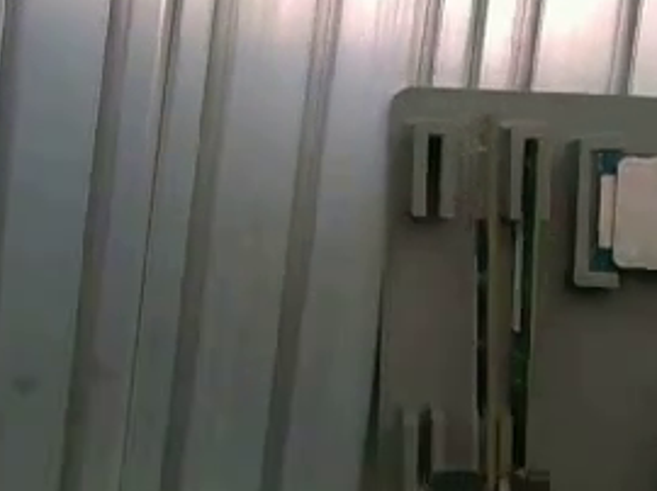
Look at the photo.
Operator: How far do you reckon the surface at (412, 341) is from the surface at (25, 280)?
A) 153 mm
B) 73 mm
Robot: A
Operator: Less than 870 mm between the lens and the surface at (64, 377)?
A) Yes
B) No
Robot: A
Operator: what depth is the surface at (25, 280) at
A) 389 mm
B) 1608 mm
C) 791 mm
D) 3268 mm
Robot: A
